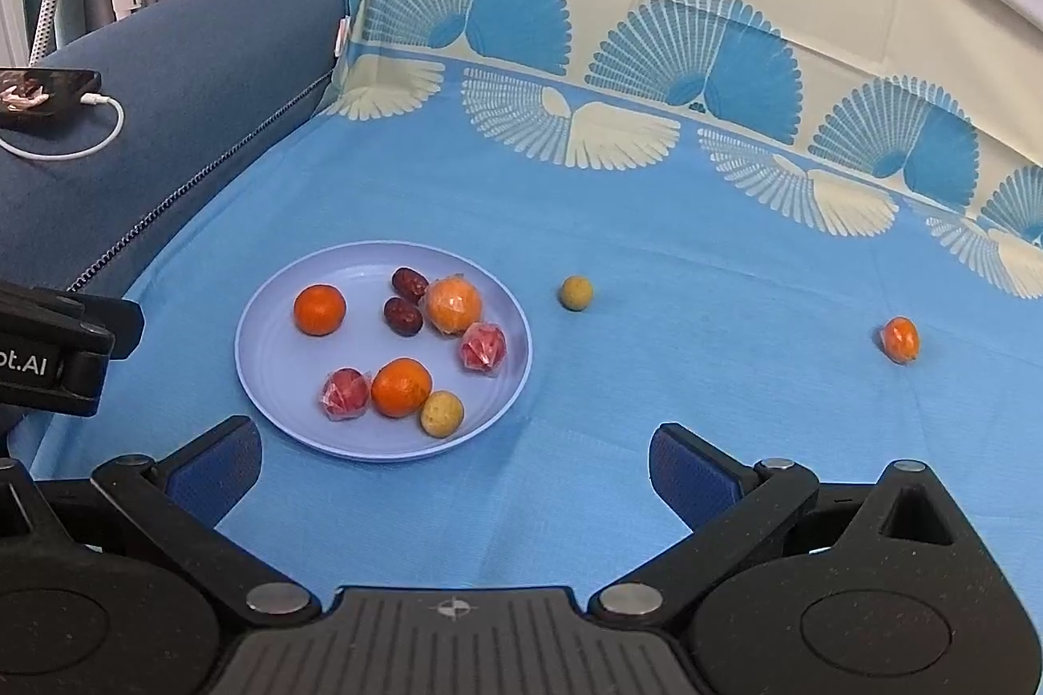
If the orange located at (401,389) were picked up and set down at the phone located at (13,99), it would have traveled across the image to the left.
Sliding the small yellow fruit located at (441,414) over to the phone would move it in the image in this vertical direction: up.
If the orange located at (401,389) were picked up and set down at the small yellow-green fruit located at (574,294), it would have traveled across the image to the right.
